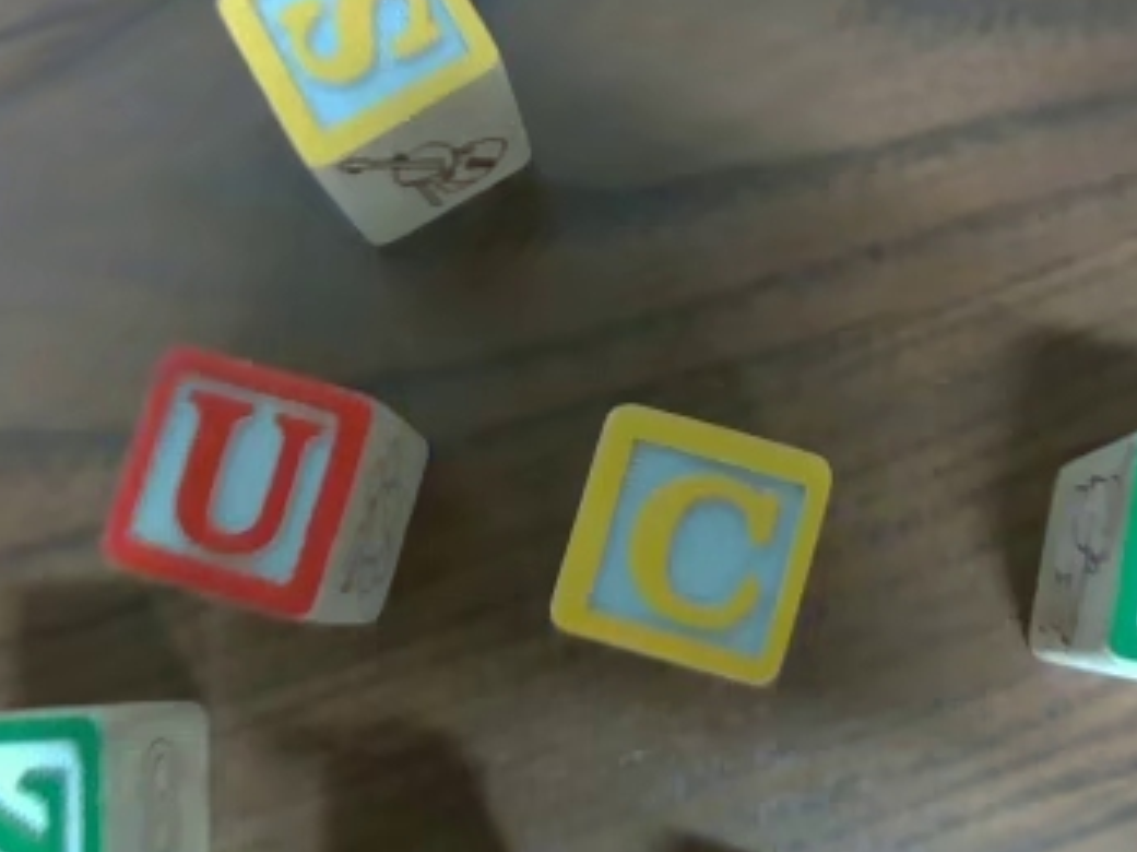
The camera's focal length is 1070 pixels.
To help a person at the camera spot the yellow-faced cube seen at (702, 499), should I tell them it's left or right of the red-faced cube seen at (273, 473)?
right
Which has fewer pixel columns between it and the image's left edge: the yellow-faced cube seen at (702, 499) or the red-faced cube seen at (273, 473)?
the red-faced cube
